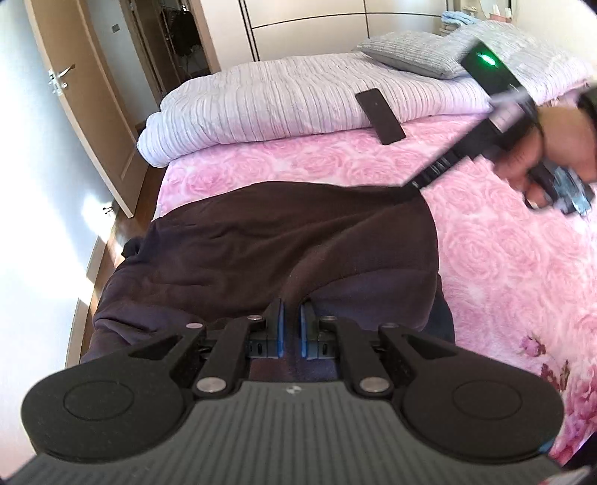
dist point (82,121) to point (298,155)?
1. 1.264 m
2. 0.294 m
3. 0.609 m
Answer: 1.
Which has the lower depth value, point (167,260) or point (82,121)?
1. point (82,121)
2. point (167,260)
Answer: 2.
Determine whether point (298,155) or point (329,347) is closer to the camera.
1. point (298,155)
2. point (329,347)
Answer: 2.
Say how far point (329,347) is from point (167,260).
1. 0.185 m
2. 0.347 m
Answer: 2.
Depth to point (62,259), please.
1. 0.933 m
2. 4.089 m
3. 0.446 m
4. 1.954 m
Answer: 1.
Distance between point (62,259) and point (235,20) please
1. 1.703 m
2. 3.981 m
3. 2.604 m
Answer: 1.
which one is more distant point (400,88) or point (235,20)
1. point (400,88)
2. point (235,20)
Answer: 2.
